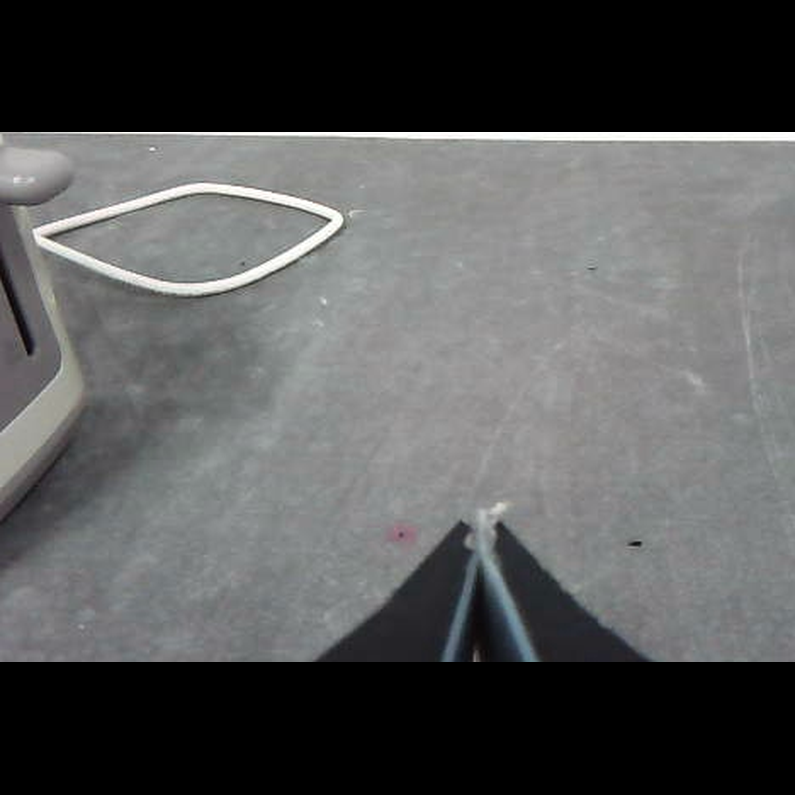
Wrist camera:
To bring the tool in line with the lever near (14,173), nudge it left.
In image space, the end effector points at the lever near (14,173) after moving up.
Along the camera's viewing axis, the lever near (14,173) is 9.5 in out.
